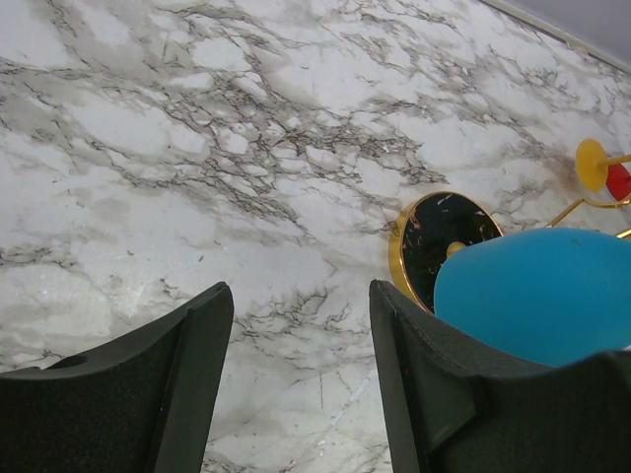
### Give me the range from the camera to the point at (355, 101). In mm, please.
440 mm.

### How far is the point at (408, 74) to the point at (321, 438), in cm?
42.6 cm.

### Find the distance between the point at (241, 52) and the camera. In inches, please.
15.6 in.

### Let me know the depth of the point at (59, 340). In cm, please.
27.6 cm.

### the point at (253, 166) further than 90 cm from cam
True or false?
False.

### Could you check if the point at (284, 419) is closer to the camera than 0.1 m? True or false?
False.

